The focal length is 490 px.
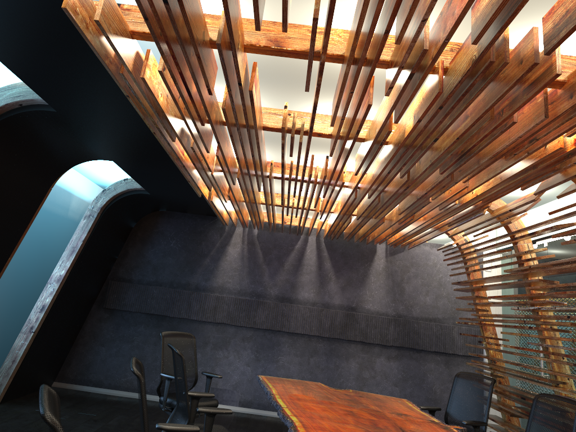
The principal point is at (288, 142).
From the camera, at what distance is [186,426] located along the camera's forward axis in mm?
3348

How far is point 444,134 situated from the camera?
149 inches

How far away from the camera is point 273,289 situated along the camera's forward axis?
8.54m

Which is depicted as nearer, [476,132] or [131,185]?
[476,132]

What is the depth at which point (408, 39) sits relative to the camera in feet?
8.00

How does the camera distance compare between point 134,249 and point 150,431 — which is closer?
point 150,431

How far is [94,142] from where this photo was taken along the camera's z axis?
5132 millimetres

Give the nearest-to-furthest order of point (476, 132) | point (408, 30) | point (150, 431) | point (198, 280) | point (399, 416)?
point (408, 30) → point (476, 132) → point (399, 416) → point (150, 431) → point (198, 280)

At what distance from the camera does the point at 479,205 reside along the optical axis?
17.3 ft

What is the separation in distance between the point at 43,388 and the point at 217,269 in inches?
269

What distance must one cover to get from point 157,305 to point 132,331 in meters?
0.57

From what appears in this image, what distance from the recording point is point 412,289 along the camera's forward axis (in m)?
8.58

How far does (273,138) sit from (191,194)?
1.86 meters

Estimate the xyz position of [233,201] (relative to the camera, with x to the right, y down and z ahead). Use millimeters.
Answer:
(-750, 824, 6816)

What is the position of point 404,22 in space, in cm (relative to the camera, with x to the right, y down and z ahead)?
(52, -54, 222)

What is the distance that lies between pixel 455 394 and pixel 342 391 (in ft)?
4.22

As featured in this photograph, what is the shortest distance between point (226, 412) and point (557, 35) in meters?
3.62

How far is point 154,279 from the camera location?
8.57 metres

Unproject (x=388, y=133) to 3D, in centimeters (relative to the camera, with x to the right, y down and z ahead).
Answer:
(72, -6, 351)

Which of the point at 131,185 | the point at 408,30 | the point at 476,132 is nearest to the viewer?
the point at 408,30

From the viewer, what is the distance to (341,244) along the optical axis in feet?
28.9

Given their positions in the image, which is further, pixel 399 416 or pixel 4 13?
pixel 399 416

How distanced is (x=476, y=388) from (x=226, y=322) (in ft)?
14.0
